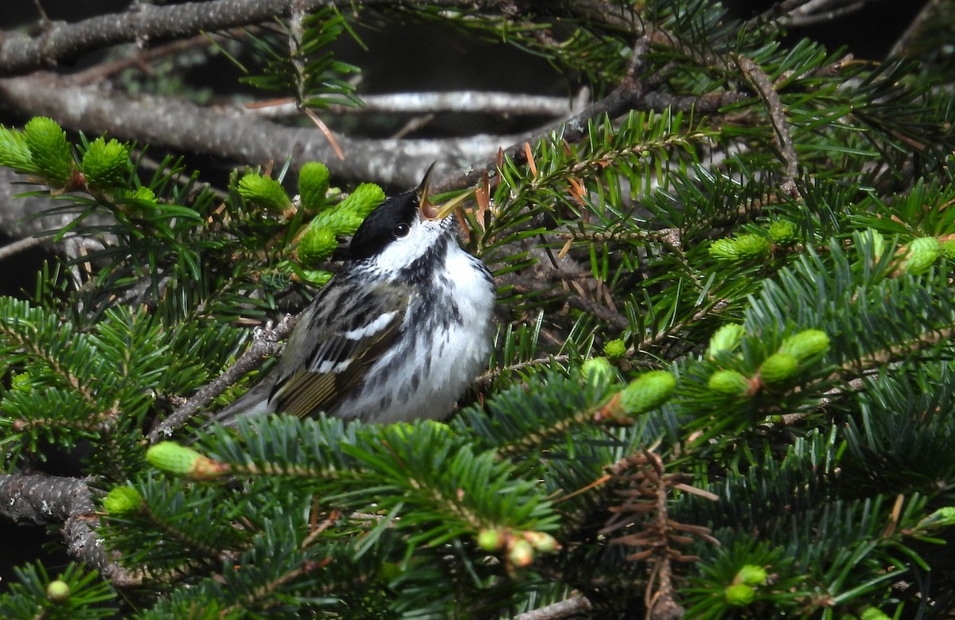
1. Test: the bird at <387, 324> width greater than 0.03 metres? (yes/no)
Yes
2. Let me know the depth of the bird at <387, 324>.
0.41 metres
